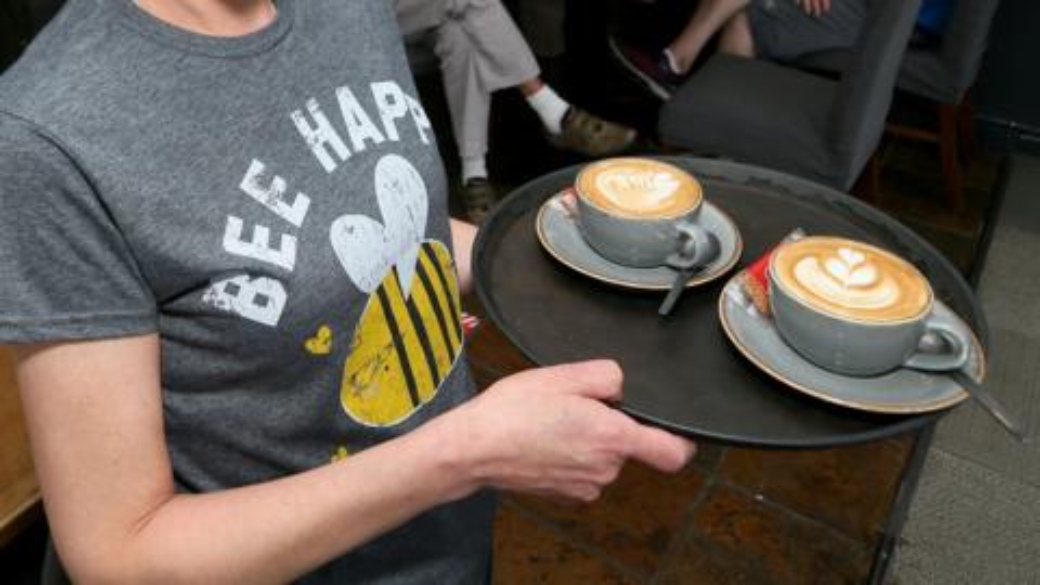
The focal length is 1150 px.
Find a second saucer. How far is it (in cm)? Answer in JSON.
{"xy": [627, 276], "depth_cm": 85.1}
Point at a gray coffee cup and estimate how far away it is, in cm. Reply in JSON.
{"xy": [867, 339], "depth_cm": 74.2}
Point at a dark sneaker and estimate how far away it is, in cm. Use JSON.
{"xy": [590, 135], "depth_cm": 233.6}
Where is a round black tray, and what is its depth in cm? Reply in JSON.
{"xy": [694, 334], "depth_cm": 82.2}
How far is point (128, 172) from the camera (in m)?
0.664
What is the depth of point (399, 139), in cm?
80.4
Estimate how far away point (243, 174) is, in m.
0.709
